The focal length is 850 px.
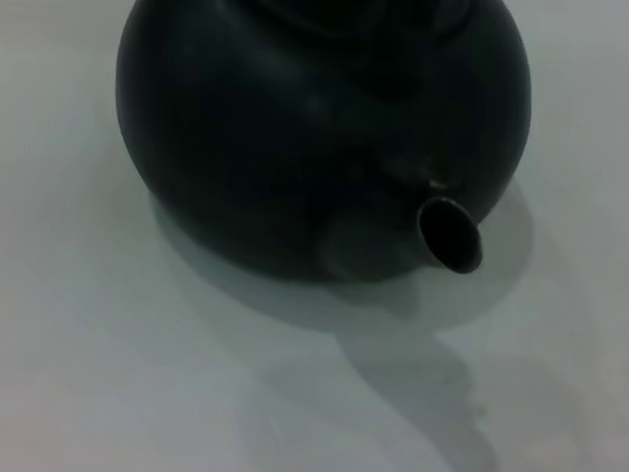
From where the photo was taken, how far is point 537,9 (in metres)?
0.420

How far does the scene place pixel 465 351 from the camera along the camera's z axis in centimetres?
26.9

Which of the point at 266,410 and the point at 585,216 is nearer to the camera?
the point at 266,410

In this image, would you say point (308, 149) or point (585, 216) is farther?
point (585, 216)

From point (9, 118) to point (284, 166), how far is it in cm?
13.2

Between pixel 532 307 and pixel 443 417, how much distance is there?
0.187 ft

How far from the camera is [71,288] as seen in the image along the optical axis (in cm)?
25.9

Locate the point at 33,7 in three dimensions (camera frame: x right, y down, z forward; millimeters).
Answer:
(-116, -94, 351)

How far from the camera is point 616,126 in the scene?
36.4 centimetres

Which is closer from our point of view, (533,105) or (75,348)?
(75,348)

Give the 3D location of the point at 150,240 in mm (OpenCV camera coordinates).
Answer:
(-53, 2, 277)

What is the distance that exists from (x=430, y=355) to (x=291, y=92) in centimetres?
9.6

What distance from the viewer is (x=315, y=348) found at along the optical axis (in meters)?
0.260

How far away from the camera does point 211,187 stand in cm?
23.5

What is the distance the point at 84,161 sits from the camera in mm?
296

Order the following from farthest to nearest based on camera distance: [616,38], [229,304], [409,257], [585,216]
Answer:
[616,38] → [585,216] → [229,304] → [409,257]

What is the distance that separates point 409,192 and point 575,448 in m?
0.105

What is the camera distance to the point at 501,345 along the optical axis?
0.273 meters

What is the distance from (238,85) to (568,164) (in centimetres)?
16.8

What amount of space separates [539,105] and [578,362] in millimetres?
132

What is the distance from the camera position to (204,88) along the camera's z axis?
23.0cm

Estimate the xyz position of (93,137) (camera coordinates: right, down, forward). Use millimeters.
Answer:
(-79, -35, 305)

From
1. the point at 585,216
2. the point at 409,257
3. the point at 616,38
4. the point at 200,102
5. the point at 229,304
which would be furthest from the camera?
the point at 616,38
